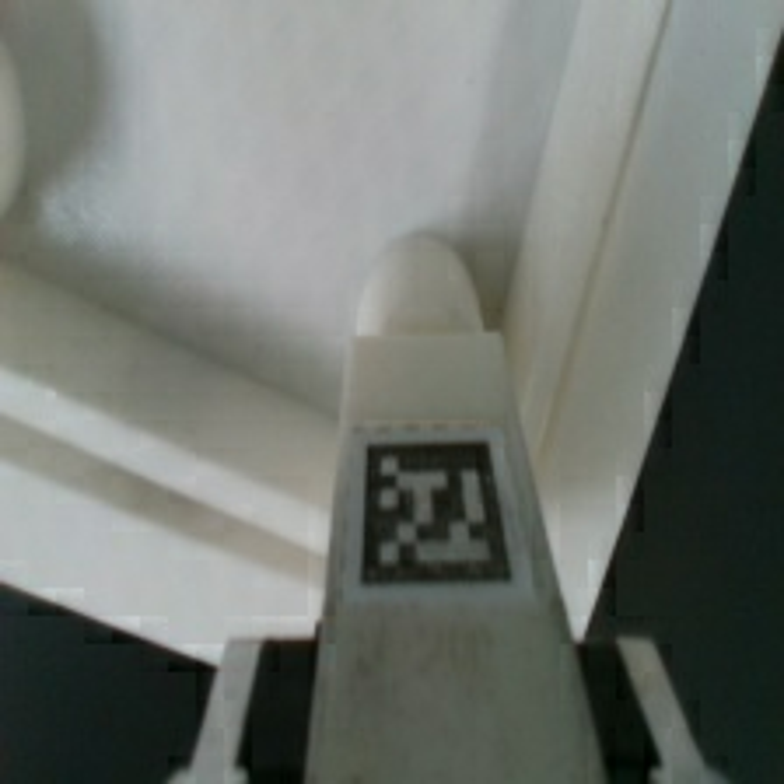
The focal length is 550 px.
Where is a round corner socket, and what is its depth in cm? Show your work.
Position in the image: (418, 285)
Opposite edges: (369, 285), (470, 285)
Span in the image = 470 - 369 = 101 px
Actual span ≈ 2.4 cm
Distance from the camera = focal length × actual span / span in the image = 550 × 2.4 / 101 = 13.1 cm
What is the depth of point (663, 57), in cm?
10.0
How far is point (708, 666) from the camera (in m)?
0.176
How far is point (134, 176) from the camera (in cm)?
13.1
